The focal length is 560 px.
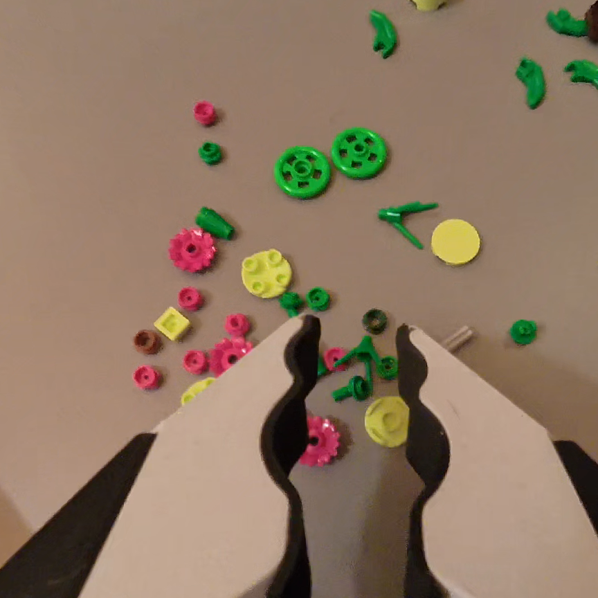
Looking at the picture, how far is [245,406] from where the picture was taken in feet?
0.337

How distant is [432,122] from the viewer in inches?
8.11

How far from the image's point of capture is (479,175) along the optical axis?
197 millimetres

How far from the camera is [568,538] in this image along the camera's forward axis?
0.068 m

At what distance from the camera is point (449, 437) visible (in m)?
0.091

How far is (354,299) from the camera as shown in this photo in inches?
7.24

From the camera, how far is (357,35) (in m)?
0.222

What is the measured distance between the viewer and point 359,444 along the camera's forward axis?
16.6 cm
